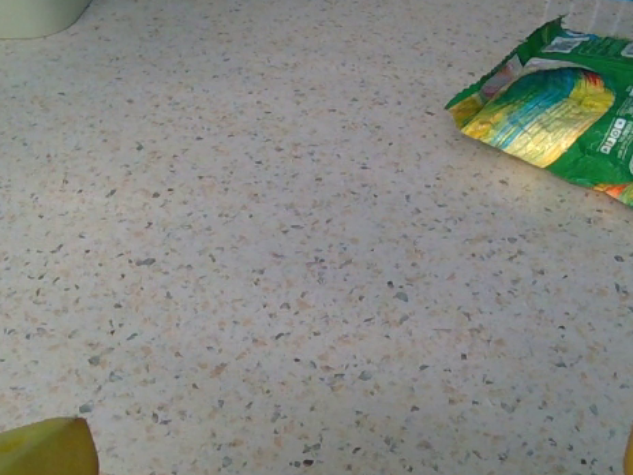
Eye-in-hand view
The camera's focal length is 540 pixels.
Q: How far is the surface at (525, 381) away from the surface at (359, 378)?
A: Roughly 5.6 centimeters.
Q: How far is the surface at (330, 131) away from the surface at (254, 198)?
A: Roughly 5.8 centimeters.
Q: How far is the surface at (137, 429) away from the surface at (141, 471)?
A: Roughly 1.4 centimeters.
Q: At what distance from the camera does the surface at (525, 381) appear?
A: Roughly 17.4 centimeters.
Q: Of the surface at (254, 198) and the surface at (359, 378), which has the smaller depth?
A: The surface at (359, 378).
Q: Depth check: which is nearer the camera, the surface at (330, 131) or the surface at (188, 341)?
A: The surface at (188, 341).
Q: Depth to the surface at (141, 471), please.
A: Roughly 16.1 centimeters.
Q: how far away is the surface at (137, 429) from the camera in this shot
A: Roughly 17.0 centimeters.
